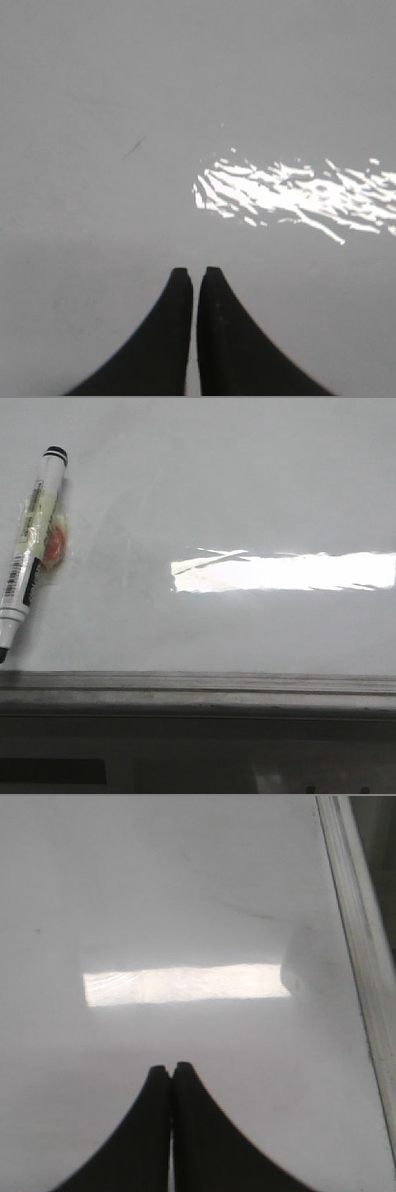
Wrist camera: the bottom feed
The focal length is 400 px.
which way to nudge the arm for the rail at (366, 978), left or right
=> Right.
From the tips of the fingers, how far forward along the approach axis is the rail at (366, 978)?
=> About 9.5 cm.
